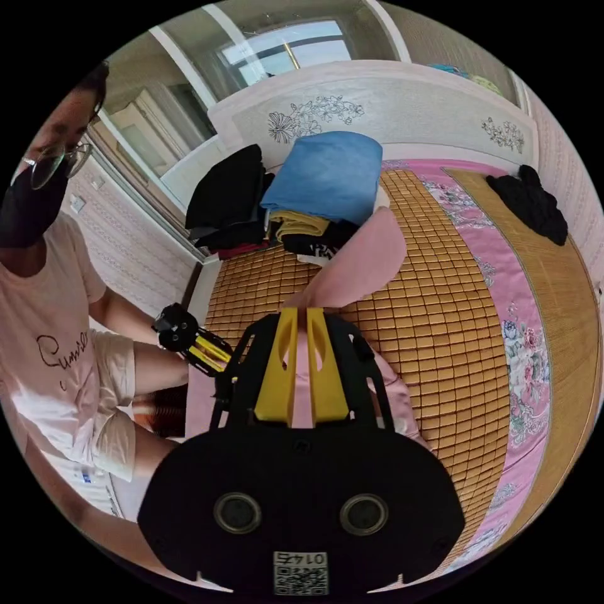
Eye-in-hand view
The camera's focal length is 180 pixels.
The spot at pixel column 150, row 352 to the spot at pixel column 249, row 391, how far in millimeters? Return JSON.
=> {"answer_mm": 624}
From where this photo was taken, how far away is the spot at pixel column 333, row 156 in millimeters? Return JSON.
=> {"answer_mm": 267}
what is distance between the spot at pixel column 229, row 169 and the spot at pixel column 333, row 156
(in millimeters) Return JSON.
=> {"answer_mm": 267}
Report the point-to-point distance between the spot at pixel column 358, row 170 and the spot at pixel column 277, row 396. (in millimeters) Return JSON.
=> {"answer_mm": 370}
